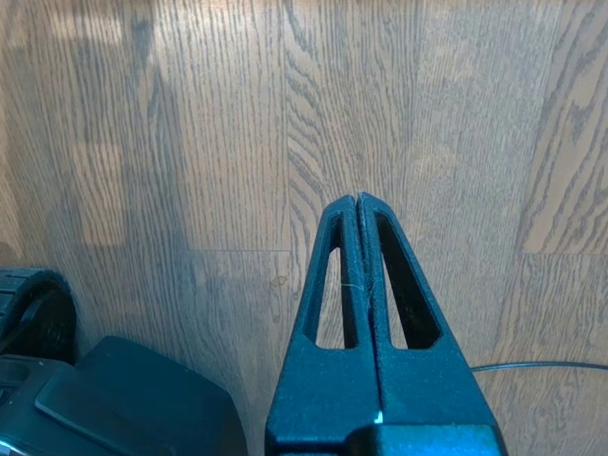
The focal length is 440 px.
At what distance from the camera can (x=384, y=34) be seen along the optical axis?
0.406 meters

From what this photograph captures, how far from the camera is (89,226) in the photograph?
1.686 feet

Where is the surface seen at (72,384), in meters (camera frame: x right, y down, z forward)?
(-0.185, 0.126, 0.360)

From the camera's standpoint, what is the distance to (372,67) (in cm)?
41.9

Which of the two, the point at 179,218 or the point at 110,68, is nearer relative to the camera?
the point at 110,68

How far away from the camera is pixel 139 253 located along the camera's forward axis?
523 mm

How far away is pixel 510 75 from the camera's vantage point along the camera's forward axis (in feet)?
1.352

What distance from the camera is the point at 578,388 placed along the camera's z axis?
1.827 ft

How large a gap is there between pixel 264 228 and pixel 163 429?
0.220 meters

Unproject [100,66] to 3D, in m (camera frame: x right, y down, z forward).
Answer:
(-0.198, -0.158, 0.439)

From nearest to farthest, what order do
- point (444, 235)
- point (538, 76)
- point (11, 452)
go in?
point (11, 452) → point (538, 76) → point (444, 235)

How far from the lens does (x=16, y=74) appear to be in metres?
0.447

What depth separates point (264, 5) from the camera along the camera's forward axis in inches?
15.95

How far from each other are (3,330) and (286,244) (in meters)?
0.286

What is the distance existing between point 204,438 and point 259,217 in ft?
0.774

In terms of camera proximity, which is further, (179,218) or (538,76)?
(179,218)

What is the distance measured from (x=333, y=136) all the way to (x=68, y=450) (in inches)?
13.63

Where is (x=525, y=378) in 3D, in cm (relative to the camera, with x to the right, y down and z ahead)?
(28.3, 19.2, 55.2)

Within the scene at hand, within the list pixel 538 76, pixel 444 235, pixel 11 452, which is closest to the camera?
pixel 11 452

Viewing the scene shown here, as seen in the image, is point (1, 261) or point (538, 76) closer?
point (538, 76)

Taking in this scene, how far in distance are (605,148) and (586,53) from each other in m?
0.099

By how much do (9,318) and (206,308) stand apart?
0.651 feet

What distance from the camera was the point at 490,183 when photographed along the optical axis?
0.455 metres
